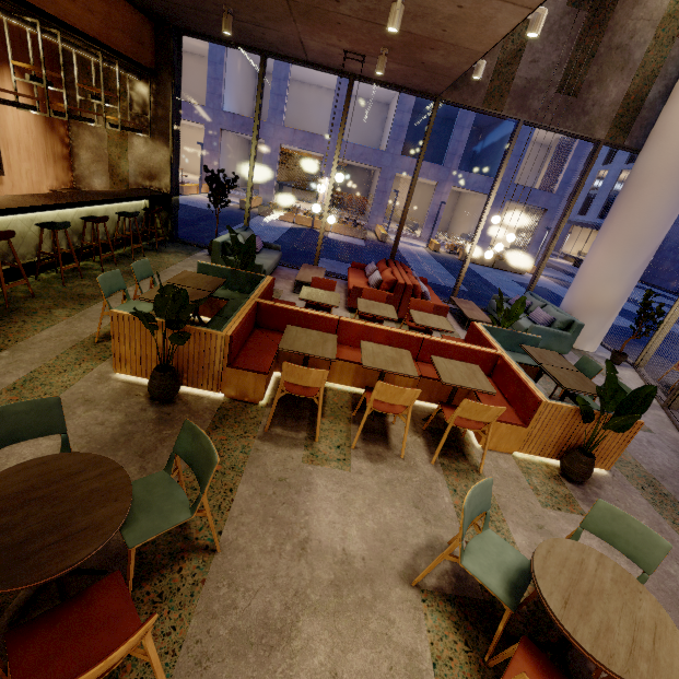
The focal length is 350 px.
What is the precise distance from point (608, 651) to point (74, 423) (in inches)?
162

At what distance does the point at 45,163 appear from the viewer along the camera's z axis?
7915 millimetres

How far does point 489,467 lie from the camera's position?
13.0ft

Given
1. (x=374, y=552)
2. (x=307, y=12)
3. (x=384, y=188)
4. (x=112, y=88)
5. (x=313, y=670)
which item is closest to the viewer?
(x=313, y=670)

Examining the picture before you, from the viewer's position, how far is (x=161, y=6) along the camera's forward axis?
257 inches

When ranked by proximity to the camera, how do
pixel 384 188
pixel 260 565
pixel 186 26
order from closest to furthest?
pixel 260 565, pixel 186 26, pixel 384 188

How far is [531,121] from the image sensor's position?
26.7ft

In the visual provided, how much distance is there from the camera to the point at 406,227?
29521 mm

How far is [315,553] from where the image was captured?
8.59ft

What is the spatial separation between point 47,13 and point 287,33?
3.61 metres

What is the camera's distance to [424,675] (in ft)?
6.89

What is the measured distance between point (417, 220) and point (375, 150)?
10662 mm

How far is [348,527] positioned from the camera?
2877 millimetres

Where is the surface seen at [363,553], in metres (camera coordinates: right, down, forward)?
(0.19, 1.66, 2.70)

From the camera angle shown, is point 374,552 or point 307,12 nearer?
point 374,552

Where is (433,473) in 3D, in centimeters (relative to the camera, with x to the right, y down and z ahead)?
(98, 141, 367)

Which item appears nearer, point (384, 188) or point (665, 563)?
point (665, 563)

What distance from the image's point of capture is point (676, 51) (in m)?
7.57

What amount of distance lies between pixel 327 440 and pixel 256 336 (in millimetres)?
1701

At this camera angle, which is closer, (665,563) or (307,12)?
(665,563)

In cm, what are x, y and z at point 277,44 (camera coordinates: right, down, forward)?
(-126, -595, 710)

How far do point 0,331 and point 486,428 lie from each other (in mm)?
5787

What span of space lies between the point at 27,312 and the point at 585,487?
7384mm
